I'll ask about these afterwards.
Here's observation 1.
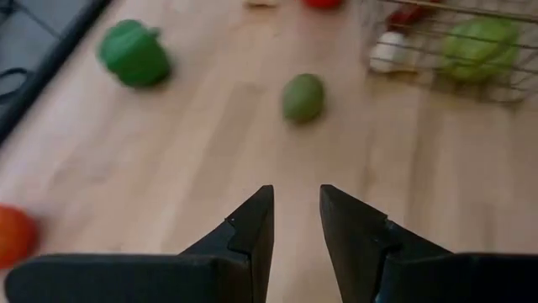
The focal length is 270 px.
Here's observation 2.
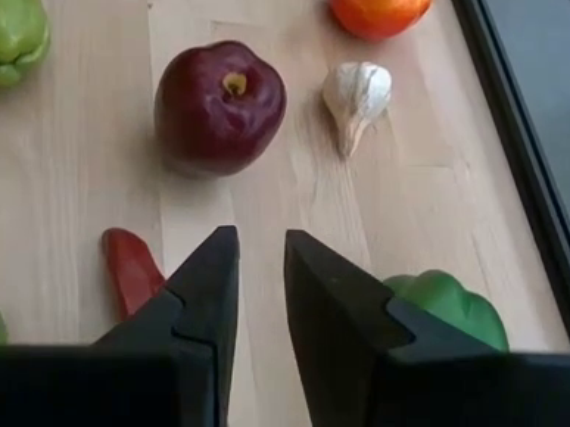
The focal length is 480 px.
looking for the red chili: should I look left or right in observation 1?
Right.

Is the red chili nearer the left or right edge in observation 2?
Left.

